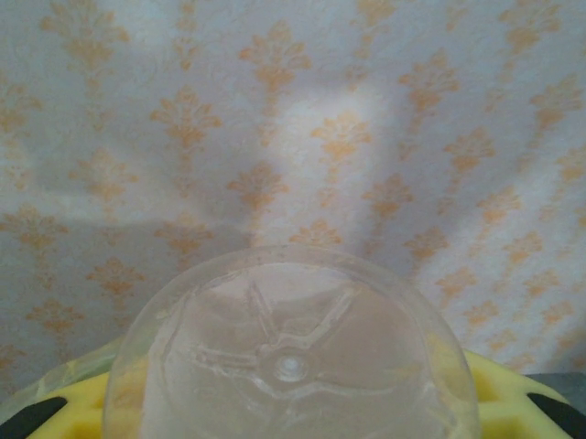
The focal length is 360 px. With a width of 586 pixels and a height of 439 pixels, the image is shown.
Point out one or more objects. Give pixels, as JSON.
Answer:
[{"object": "clear bottle", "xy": [290, 351]}]

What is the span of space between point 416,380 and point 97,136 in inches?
12.63

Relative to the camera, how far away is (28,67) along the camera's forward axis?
0.888 ft

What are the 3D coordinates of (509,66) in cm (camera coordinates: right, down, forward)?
(20.5, -14.3, 33.0)

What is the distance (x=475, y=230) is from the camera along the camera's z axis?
0.439 m

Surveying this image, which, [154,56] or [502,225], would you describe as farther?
[502,225]

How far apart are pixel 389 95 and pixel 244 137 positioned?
5.42 inches

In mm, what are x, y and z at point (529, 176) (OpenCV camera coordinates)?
(274, -50, 405)

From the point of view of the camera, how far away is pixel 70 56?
0.271 meters

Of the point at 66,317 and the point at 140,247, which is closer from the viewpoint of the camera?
the point at 140,247

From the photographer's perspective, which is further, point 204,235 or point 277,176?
point 204,235

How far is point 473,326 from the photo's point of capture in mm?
551

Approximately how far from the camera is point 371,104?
1.083 ft

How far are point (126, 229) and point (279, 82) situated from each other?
20.8 cm

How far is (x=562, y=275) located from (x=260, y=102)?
0.501 metres

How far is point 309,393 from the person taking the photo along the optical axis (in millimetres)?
72

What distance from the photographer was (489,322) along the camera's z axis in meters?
0.551

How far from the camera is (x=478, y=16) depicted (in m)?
0.302
